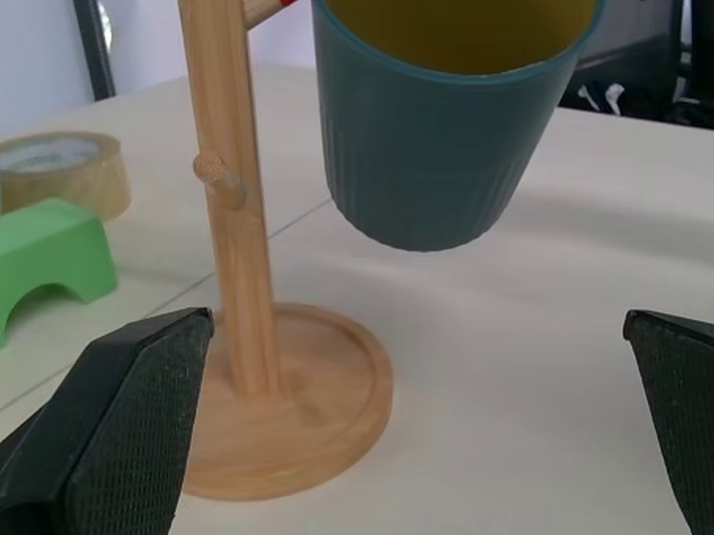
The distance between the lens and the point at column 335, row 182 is 23.0 cm.
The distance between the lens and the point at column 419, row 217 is 21.4 cm.
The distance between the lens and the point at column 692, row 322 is 9.1 cm.
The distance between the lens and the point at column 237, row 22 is 20.6 cm.
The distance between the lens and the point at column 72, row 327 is 34.8 cm.
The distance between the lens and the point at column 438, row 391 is 29.6 cm.
